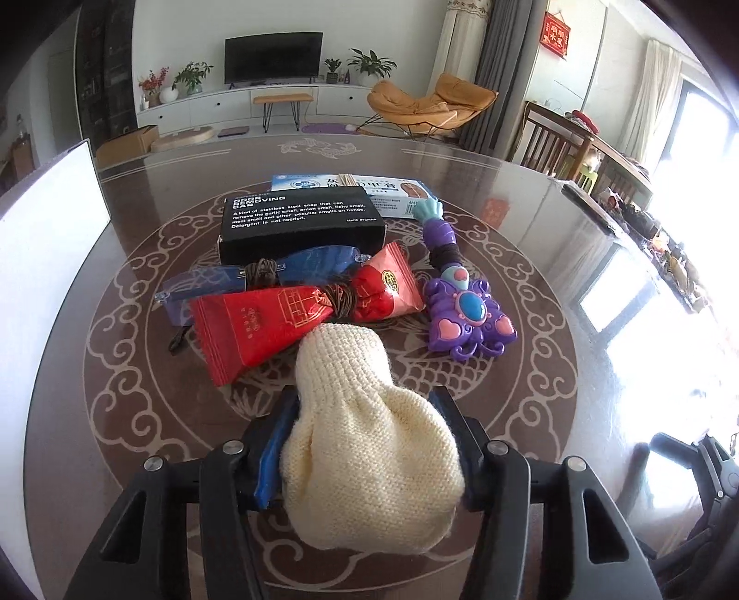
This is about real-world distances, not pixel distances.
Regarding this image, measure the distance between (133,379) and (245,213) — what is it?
0.404ft

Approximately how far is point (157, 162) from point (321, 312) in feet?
1.385

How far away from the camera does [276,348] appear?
0.431ft

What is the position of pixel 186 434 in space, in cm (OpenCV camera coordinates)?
(-8.5, 5.5, 11.0)

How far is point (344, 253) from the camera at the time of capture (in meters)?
0.163

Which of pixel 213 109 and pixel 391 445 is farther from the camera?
pixel 213 109

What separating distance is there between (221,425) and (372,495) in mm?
86

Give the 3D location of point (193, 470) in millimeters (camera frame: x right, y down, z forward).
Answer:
(-52, 46, 67)

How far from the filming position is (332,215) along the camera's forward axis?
0.169m

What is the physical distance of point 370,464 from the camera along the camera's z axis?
0.240 ft

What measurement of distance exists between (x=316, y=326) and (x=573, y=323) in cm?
21.1

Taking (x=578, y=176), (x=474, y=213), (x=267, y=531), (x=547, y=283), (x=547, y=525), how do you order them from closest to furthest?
(x=547, y=525), (x=267, y=531), (x=547, y=283), (x=474, y=213), (x=578, y=176)

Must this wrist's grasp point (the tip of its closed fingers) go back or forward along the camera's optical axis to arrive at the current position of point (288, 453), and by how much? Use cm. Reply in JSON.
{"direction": "back", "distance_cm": 5.1}

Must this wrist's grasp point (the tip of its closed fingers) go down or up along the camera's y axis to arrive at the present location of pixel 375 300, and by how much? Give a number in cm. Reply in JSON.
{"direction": "up", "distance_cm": 4.5}

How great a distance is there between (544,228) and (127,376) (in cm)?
43.6

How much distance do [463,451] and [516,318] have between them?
0.142 metres

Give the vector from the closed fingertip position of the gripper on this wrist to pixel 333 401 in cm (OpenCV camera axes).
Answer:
(-1.0, -0.7, -3.6)

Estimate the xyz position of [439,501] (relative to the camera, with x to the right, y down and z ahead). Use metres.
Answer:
(0.021, 0.050, 0.065)

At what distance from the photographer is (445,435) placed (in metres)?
0.079

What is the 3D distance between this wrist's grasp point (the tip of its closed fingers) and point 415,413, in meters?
0.046

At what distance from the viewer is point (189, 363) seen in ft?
0.436

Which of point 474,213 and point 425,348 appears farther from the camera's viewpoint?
point 474,213

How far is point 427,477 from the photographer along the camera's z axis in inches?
2.75

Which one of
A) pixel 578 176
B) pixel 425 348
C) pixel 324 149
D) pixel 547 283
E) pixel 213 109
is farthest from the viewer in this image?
pixel 213 109

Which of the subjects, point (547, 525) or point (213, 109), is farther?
point (213, 109)

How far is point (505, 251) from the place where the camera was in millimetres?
240

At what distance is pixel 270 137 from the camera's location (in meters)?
0.374
